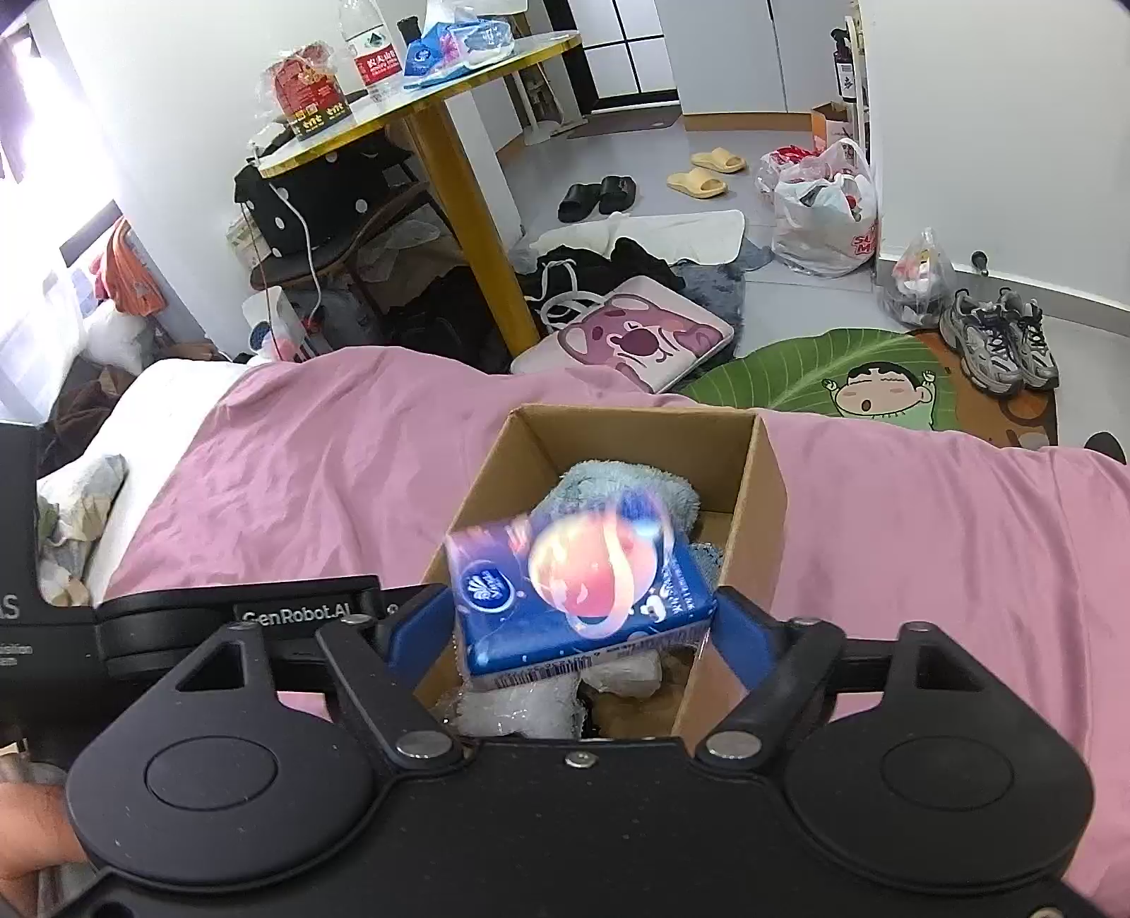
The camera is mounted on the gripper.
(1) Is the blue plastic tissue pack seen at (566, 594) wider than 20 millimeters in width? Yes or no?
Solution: Yes.
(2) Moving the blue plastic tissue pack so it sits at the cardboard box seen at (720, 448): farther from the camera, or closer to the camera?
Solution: Farther.
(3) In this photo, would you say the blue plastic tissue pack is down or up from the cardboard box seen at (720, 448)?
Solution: Down.
